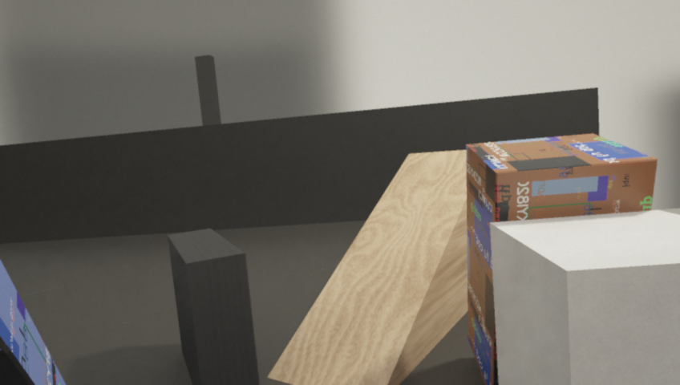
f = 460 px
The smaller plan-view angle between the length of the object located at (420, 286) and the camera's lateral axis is 57°.
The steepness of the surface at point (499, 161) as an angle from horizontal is 12°.
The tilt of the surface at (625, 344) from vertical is 0°.
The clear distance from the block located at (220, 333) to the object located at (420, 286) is 0.4 in.
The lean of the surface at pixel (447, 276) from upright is 0°.
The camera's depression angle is 6°.
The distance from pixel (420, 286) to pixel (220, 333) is 4.2 in.
